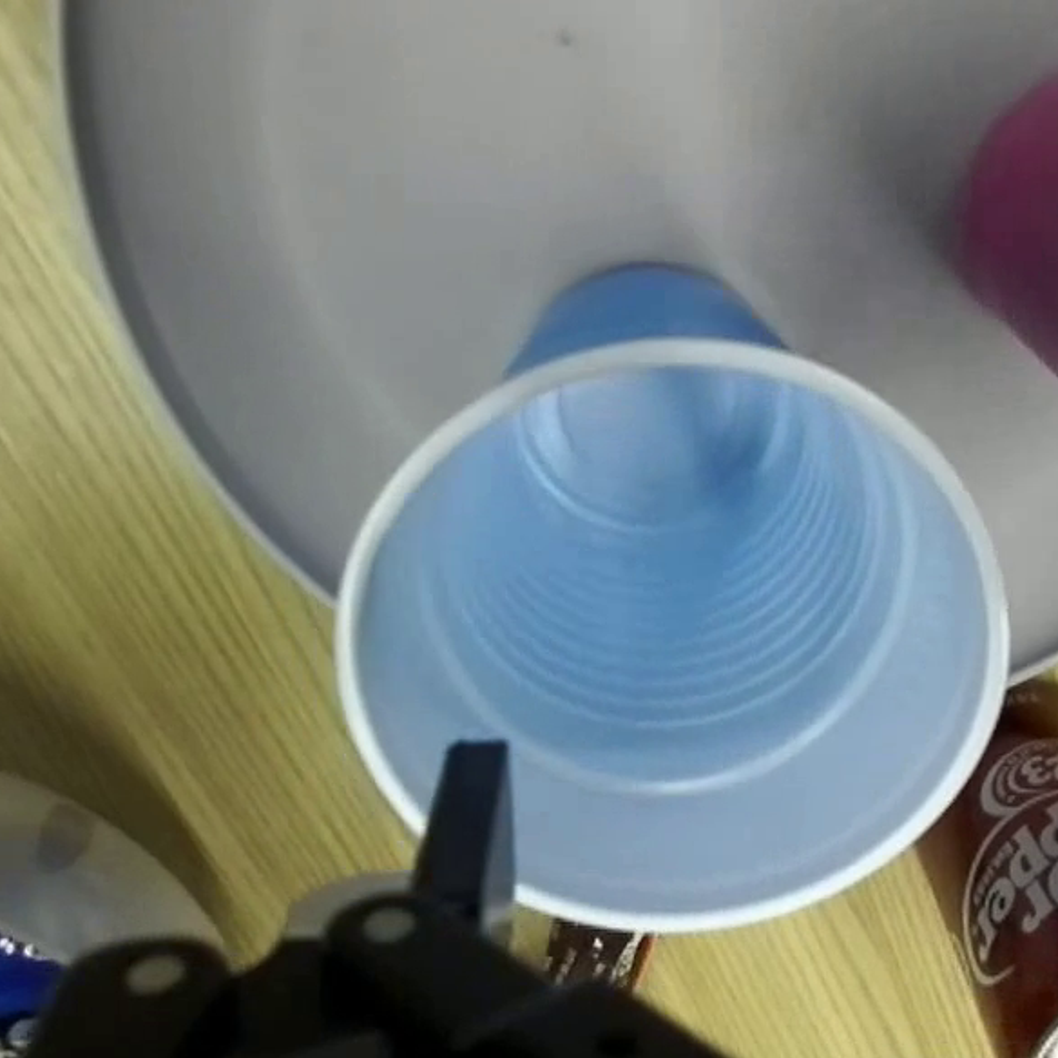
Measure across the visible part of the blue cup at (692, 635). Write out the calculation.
Physical span ≈ 9.0 cm
Edges: (336, 635), (1006, 635)
Span in pixels = 1006 − 336 = 670 px
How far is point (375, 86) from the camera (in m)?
0.256
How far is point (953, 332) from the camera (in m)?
0.282
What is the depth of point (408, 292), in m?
0.275
